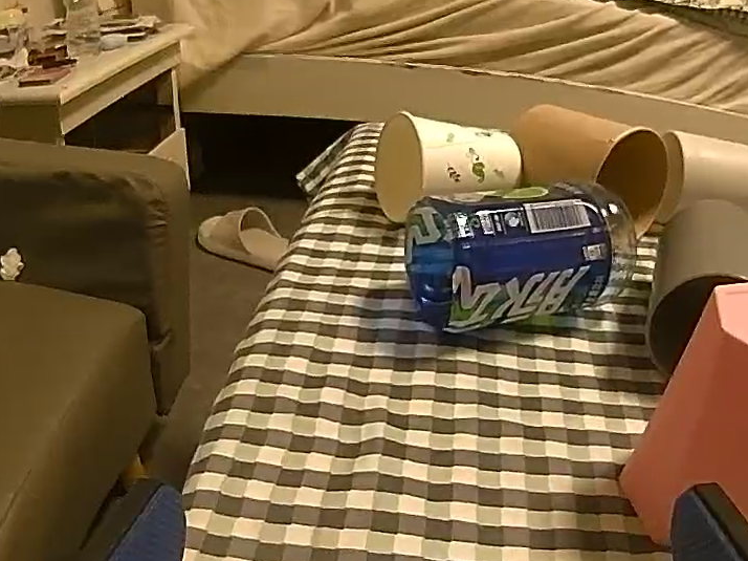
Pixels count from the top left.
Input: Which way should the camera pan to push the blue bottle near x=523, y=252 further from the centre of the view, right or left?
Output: left
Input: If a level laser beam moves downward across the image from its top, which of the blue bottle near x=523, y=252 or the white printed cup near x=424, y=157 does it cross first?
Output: the white printed cup
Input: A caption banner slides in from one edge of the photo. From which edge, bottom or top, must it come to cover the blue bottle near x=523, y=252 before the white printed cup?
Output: bottom
